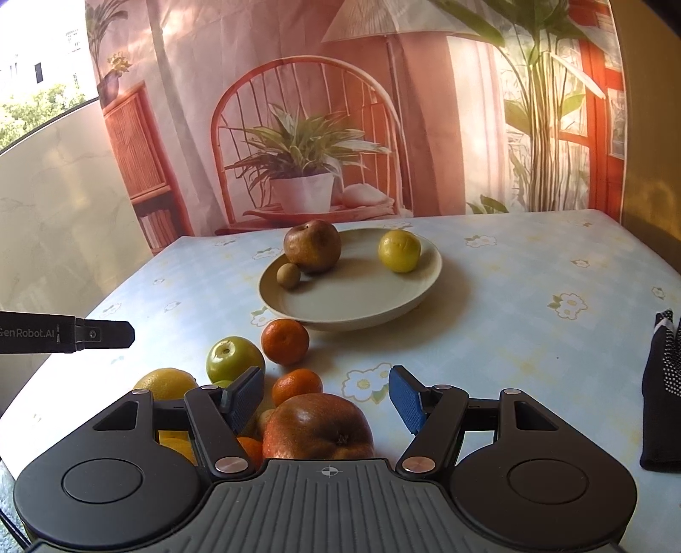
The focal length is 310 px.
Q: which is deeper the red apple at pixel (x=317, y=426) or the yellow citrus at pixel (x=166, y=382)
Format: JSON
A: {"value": "yellow citrus"}
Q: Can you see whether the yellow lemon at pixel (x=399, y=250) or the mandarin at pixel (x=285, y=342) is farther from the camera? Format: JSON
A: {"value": "yellow lemon"}
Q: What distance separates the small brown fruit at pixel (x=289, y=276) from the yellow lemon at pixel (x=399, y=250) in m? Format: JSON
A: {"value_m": 0.124}
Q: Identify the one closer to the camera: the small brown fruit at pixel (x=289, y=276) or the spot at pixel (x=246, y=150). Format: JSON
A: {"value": "small brown fruit at pixel (x=289, y=276)"}
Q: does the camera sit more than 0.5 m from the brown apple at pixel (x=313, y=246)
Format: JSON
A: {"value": false}
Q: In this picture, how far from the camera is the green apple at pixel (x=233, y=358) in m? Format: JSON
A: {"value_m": 0.227}
